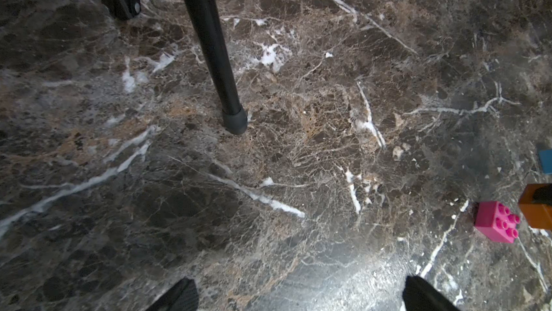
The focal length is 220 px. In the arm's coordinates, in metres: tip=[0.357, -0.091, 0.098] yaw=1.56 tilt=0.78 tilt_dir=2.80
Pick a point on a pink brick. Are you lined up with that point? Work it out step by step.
Pink brick: at (495, 221)
Where the gripper would land, going straight down: (265, 259)
Error right in the picture ~ 0.246 m
Error up in the picture ~ 0.025 m
Picture right, in the arm's axes = (cos(yaw), sin(yaw)) = (cos(1.56), sin(1.56)) = (0.011, 1.000)
Picture up, in the arm's axes = (-sin(yaw), cos(yaw)) = (-1.000, 0.011)
Move = error right * picture right + error up * picture up = 0.246 * (0.011, 1.000) + 0.025 * (-1.000, 0.011) = (-0.022, 0.246) m
Target = tip + move = (0.357, -0.091) + (-0.022, 0.246) = (0.335, 0.155) m
Length of the move = sqrt((-0.022)**2 + 0.246**2) = 0.247 m
Lined up (within 0.02 m)? 0.247 >= 0.02, so no
